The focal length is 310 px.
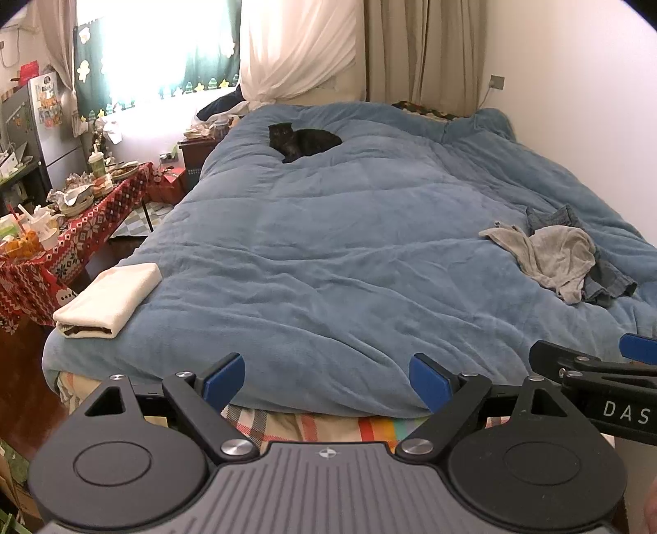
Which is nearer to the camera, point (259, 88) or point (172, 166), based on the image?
point (259, 88)

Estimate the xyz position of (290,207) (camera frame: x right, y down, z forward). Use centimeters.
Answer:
(-10.6, -21.3, 79.6)

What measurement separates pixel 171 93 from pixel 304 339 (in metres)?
2.30

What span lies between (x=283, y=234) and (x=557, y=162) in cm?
129.5

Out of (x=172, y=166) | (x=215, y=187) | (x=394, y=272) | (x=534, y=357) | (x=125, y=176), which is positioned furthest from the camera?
(x=172, y=166)

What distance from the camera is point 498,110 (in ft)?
4.41

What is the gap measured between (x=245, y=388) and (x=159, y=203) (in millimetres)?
2215

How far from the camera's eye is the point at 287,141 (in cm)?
127.4

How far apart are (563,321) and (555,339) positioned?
45 mm

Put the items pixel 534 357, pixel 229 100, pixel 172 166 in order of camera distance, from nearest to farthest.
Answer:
pixel 534 357, pixel 229 100, pixel 172 166

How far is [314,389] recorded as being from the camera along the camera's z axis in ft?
1.25

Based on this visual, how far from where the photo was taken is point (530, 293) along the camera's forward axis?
1.472 feet

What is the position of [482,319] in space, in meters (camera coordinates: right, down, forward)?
(0.242, 0.051, 0.437)

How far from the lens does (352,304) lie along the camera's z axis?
501 millimetres

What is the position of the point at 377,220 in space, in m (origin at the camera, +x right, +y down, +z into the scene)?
(0.113, -0.156, 0.697)

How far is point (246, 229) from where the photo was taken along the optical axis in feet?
2.34

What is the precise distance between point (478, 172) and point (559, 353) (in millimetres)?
1290

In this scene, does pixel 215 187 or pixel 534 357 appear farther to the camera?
pixel 215 187

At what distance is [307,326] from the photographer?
476 millimetres

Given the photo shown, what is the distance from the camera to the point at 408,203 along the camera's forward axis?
0.74 meters

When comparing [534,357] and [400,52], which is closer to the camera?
[534,357]

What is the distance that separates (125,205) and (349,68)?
1.57 metres

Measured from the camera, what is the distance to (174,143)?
201.9cm
